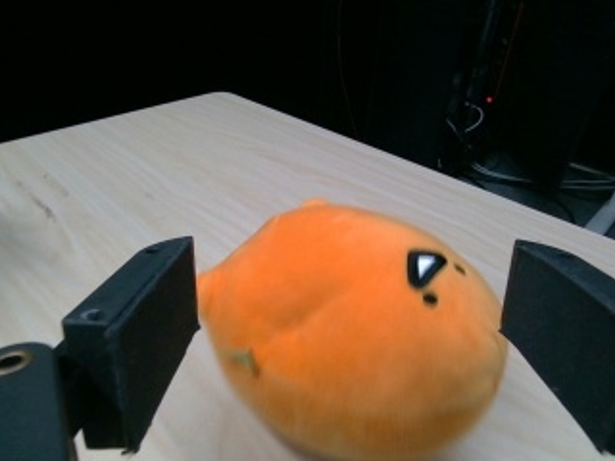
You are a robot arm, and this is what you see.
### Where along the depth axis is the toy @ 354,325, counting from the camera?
About 162mm

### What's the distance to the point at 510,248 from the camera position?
About 357mm

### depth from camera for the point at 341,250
About 178mm

